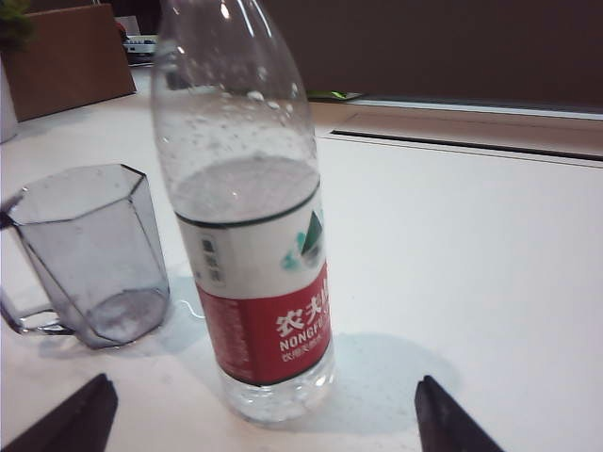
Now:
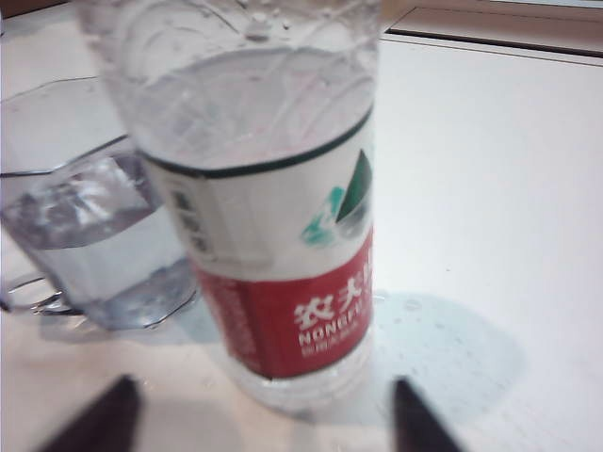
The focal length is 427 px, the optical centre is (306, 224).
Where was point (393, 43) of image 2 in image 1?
[337, 141]
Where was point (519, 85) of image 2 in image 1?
[427, 171]
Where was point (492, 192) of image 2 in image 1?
[394, 246]
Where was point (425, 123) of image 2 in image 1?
[353, 199]
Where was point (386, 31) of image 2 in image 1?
[332, 132]
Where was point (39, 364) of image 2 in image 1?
[39, 376]
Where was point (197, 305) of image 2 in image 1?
[164, 331]
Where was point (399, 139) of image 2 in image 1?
[332, 211]
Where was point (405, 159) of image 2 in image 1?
[334, 225]
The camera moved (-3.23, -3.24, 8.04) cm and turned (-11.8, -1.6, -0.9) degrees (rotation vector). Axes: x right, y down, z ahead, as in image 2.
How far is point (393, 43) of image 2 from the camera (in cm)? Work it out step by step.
Match in image 1: (337, 141)
Lens distortion: small
With the camera's turn undone = (337, 141) rotated by (11.8, 1.6, 0.9) degrees = (354, 45)
Shift in x = 354 - 393 = -39 px
Pixels from centre = 354 - 306 = 48 px
Depth = (focal length × move right - pixels from centre × move ahead) / shift = (427 × (-3.23) - 48 × 8.04) / (-39) = (-1379.21 - 385.92) / (-39) = -1765.13 / (-39) = 45.3 cm
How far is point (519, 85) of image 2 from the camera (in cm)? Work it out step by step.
Match in image 1: (427, 171)
Lens distortion: small
With the camera's turn undone = (427, 171) rotated by (11.8, 1.6, 0.9) degrees = (448, 79)
Shift in x = 448 - 519 = -71 px
Pixels from centre = 448 - 306 = 142 px
Depth = (focal length × move right - pixels from centre × move ahead) / shift = (427 × (-3.23) - 142 × 8.04) / (-71) = (-1379.21 - 1141.68) / (-71) = -2520.89 / (-71) = 35.5 cm
